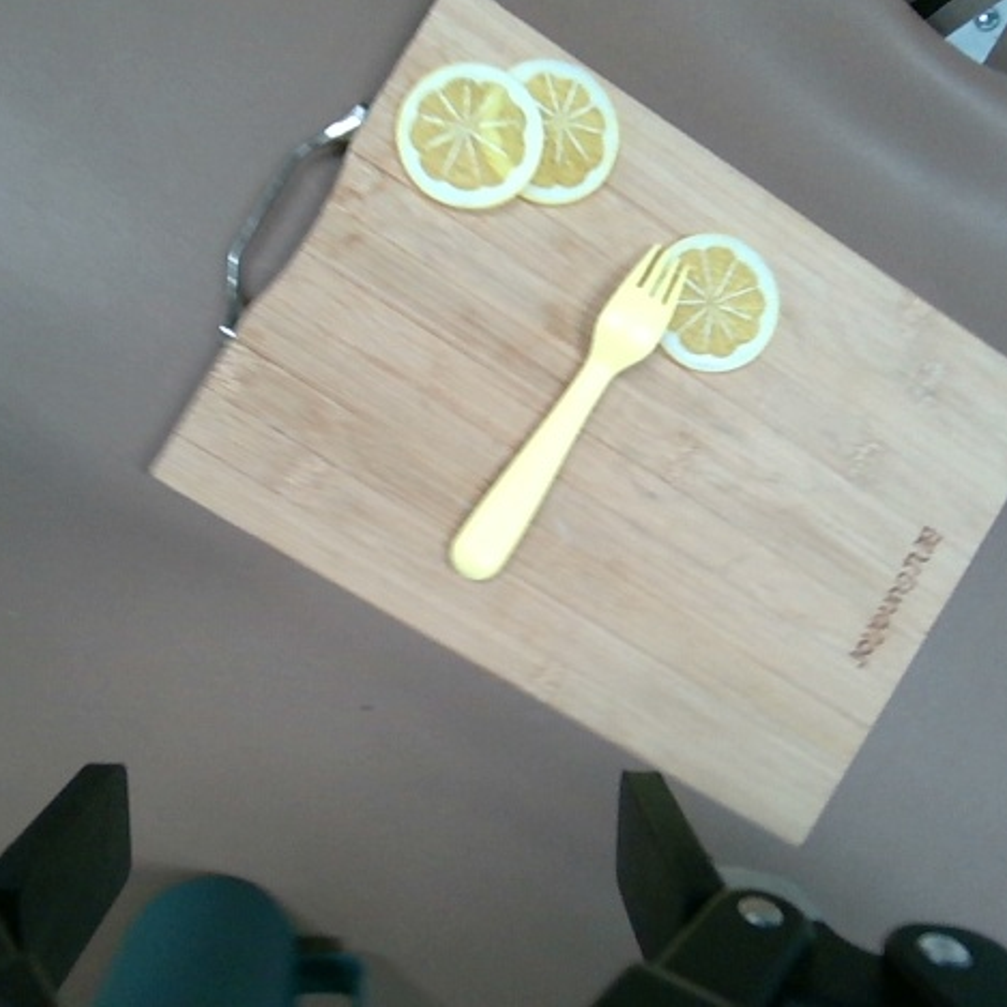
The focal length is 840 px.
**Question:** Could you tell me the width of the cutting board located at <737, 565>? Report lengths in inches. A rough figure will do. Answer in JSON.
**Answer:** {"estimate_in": 13}

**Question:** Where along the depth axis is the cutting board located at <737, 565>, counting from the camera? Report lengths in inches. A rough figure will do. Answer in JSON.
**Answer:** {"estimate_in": 14}

